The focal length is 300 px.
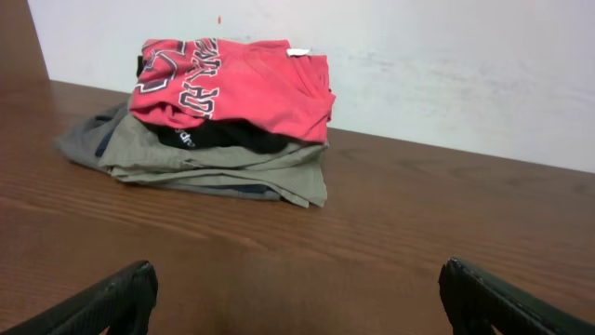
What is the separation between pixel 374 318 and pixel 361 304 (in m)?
0.016

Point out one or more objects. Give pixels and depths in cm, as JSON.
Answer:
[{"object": "black folded garment", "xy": [218, 140], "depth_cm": 36.9}, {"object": "white wall", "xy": [419, 64], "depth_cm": 55.9}, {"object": "T-shirt", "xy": [236, 84], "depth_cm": 36.0}]

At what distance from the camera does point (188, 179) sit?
370mm

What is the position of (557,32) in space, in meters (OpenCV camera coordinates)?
(0.442, -0.233, 0.513)

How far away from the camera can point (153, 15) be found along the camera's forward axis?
54.8 cm

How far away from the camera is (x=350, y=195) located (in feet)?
1.428

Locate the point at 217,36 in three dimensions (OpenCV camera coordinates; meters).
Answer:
(-0.155, -0.244, 0.560)

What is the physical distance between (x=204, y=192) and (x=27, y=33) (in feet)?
1.665

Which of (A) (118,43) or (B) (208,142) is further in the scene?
(A) (118,43)

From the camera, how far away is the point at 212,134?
0.362m

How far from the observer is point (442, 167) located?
1.822 feet

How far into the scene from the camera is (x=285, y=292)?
283 millimetres

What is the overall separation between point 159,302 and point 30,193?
0.224 metres

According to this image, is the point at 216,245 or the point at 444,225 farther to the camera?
the point at 444,225

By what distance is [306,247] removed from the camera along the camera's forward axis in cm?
33.6

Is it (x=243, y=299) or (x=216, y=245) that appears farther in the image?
(x=216, y=245)

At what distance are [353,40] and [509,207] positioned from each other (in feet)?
1.252

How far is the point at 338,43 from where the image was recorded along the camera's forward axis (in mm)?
552
